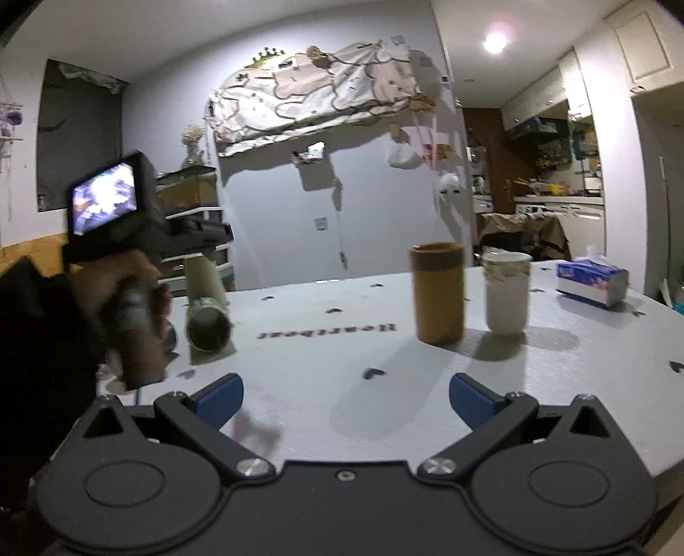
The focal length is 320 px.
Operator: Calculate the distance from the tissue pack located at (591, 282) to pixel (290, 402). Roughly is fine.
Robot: Straight line: 19 inches.
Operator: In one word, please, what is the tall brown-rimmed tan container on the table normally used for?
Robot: Drinking
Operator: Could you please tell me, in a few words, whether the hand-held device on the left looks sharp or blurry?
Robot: Somewhat blurry
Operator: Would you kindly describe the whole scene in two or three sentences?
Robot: A gripper with two dark jaws faces a white table decorated with small dark hearts and lettering, where several cups and a tissue box are placed. On the left, a person in a dark sleeve holds a device with a lit screen. Behind the table are a pale wall with a patterned cloth hanging high up and a kitchen area with light-coloured cabinets.
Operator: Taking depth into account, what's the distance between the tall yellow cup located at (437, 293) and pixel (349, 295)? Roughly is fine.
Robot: About 12 inches.
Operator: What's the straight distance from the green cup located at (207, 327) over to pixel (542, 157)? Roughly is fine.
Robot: Somewhere around 143 inches.
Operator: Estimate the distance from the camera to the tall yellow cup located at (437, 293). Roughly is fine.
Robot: 15 inches.
